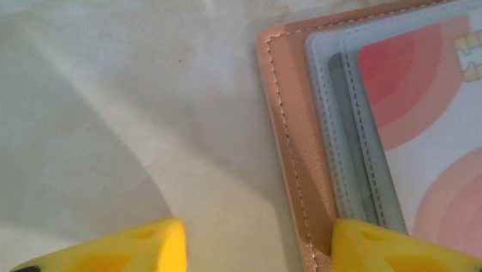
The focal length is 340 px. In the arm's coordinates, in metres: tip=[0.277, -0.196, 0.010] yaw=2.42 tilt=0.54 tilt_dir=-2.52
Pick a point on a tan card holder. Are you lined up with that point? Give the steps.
Tan card holder: at (288, 108)
Where the gripper would land: (257, 232)
Offset right in the image ≈ 0.009 m
Offset up in the image ≈ 0.035 m
Image right, in the arm's axes = (cos(yaw), sin(yaw)) = (cos(2.42), sin(2.42)) = (-0.751, 0.661)
Image up, in the arm's axes = (-sin(yaw), cos(yaw)) = (-0.661, -0.751)
Move = offset right × image right + offset up × image up = 0.009 × (-0.751, 0.661) + 0.035 × (-0.661, -0.751) = (-0.030, -0.020) m
New position = tip + move = (0.277, -0.196) + (-0.030, -0.020) = (0.247, -0.216) m
Distance to move = √((-0.030)² + (-0.020)²) = 0.036 m
Lined up (within 0.02 m)? 0.036 ≥ 0.02, so no
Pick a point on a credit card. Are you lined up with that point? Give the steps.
Credit card: at (455, 117)
Where the gripper would land: (257, 232)
Offset right in the image ≈ 0.052 m
Offset up in the image ≈ 0.032 m
Image right, in the arm's axes = (cos(yaw), sin(yaw)) = (cos(2.42), sin(2.42)) = (-0.751, 0.661)
Image up, in the arm's axes = (-sin(yaw), cos(yaw)) = (-0.661, -0.751)
Move = offset right × image right + offset up × image up = 0.052 × (-0.751, 0.661) + 0.032 × (-0.661, -0.751) = (-0.060, 0.010) m
New position = tip + move = (0.277, -0.196) + (-0.060, 0.010) = (0.217, -0.186) m
Distance to move = √((-0.060)² + 0.010²) = 0.061 m
Lined up (within 0.02 m)? 0.061 ≥ 0.02, so no
